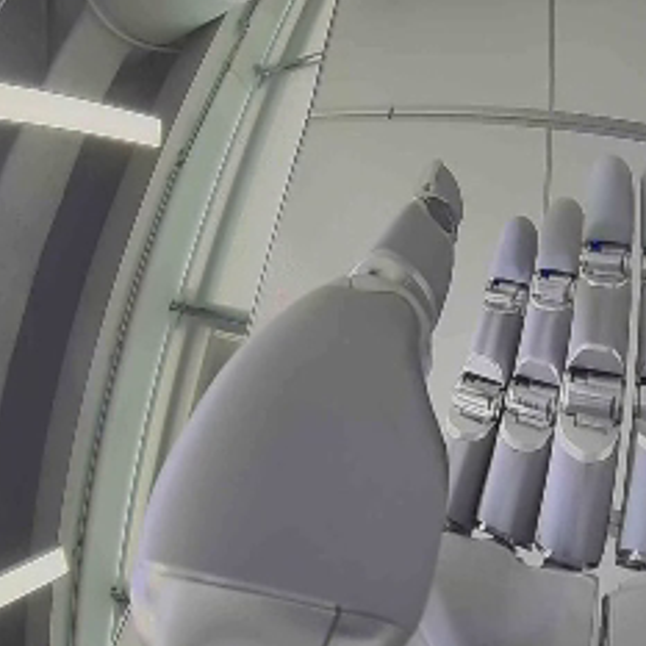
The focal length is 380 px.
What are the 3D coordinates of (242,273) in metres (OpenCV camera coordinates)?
(-0.409, -0.200, 1.892)

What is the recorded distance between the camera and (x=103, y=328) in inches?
61.73

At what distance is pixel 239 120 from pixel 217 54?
1.170 feet

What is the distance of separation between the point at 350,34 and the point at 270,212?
2.607 feet

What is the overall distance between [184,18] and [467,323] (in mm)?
1720

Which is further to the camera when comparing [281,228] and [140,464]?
[140,464]

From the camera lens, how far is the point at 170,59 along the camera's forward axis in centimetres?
189.8

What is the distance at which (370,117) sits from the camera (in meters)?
1.175

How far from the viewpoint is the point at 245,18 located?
2045 millimetres

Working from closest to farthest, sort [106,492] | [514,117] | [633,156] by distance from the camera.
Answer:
1. [633,156]
2. [514,117]
3. [106,492]

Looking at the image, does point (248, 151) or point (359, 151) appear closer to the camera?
point (359, 151)

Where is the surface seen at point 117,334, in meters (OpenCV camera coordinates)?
(-0.971, 0.042, 1.667)

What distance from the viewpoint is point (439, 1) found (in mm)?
1114

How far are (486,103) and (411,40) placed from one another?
1.242ft

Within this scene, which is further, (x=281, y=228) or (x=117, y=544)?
(x=117, y=544)

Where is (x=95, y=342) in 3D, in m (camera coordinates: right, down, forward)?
(-1.014, 0.069, 1.540)

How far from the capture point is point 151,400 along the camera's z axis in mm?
1893

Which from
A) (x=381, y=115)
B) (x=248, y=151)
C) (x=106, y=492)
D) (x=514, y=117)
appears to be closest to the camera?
(x=514, y=117)

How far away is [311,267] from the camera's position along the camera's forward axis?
118.2cm

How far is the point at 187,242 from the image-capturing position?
6.586 ft

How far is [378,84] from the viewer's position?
118.5 centimetres

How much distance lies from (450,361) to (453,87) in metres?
0.702

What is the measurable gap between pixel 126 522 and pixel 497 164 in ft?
6.907
